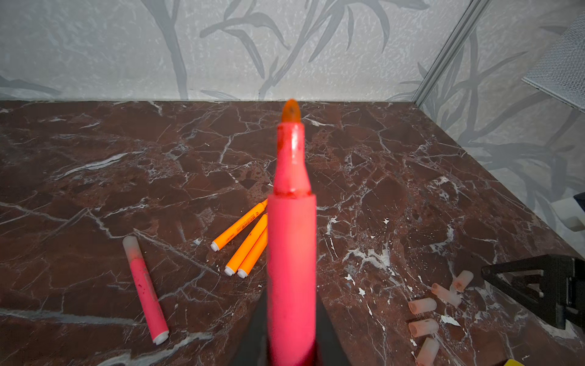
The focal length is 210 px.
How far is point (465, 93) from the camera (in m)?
0.656
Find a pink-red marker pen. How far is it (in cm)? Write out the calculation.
Location: (147, 295)
Edge pixels: (128, 236), (162, 342)
Size in the image = √((162 - 128)² + (342 - 236)²) = 111 px
True size ≈ 13.5 cm
Distance = focal length · true size / size in the image = 210 · 13.5 / 111 = 25.5 cm
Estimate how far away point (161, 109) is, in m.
0.470
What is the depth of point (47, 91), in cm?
43.7
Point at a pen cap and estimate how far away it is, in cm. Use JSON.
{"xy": [131, 243], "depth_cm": 27.4}
